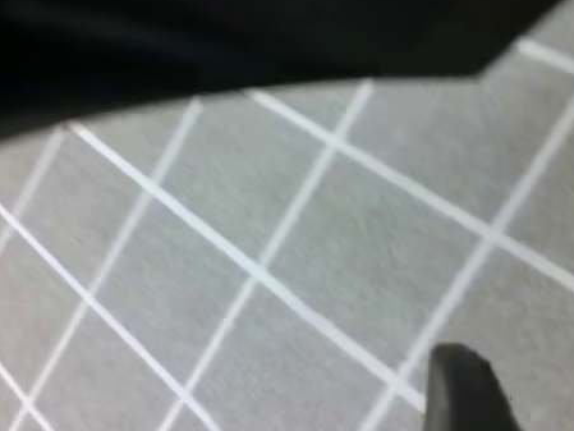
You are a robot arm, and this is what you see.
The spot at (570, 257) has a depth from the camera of 16.1 cm.
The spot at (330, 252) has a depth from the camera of 18.9 cm.
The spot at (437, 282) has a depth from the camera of 17.3 cm.
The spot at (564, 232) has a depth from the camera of 16.3 cm.
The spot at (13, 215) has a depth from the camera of 25.2 cm.
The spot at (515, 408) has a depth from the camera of 15.9 cm.
